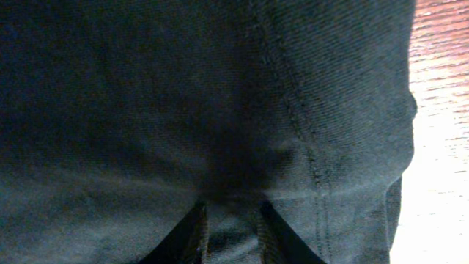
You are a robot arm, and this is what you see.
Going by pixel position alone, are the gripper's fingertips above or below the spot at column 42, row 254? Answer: Above
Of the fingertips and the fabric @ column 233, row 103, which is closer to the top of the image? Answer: The fabric @ column 233, row 103
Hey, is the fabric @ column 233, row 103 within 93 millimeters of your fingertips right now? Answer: Yes
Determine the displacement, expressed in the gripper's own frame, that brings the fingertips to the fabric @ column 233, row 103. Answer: Right 1 millimeter, then up 46 millimeters, then forward 5 millimeters
